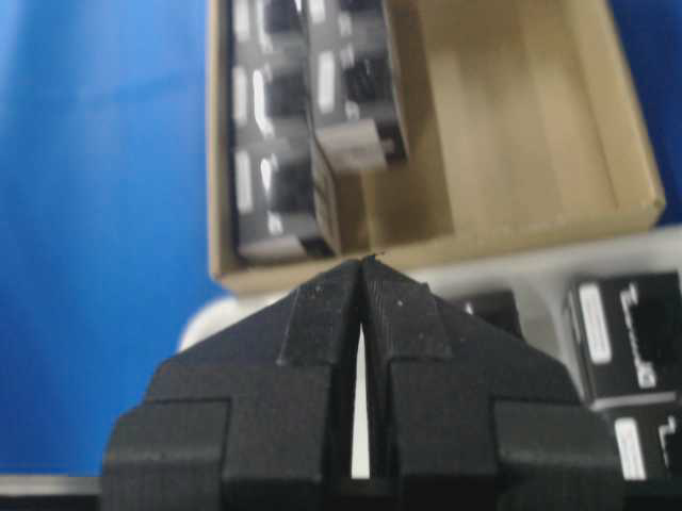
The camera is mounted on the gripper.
The camera's distance to the spot at column 448, row 119 comes out to 42.2 cm.
The camera's distance to the spot at column 30, row 162 comes out to 47.2 cm.
The camera's distance to the spot at column 100, row 414 comes out to 40.3 cm.
The camera's distance to the spot at column 524, row 83 comes out to 42.0 cm.
The camera's distance to the spot at column 587, row 359 comes out to 30.9 cm.
The camera's distance to the spot at column 370, row 102 comes out to 37.9 cm.
Relative to the camera, the spot at column 275, row 131 sits at a depth of 38.5 cm.
